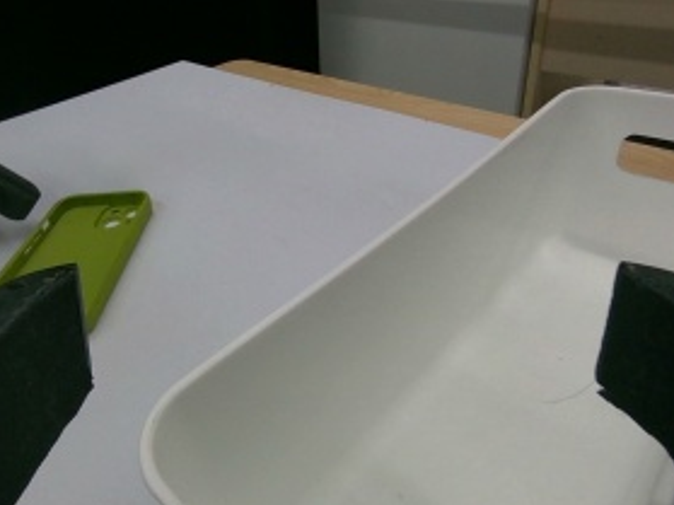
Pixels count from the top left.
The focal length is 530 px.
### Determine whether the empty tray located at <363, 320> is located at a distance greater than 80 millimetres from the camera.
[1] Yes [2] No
[1] Yes

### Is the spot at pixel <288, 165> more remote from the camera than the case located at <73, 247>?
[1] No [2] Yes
[2] Yes

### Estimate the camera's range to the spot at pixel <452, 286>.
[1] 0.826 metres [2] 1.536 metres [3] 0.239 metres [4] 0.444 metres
[3] 0.239 metres

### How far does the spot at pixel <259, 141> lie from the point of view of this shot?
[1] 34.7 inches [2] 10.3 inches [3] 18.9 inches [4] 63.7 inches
[3] 18.9 inches

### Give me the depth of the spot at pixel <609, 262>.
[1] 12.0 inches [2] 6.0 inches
[1] 12.0 inches

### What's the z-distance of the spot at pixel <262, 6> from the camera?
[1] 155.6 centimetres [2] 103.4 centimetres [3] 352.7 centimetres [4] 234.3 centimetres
[1] 155.6 centimetres

